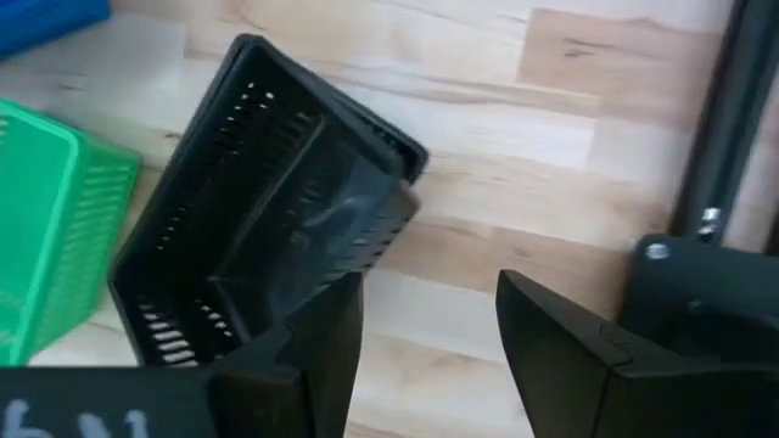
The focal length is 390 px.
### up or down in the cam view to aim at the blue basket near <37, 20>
Up.

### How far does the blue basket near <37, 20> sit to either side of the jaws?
Left 22.0 cm.

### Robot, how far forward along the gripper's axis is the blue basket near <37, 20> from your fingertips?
Roughly 16.1 cm.

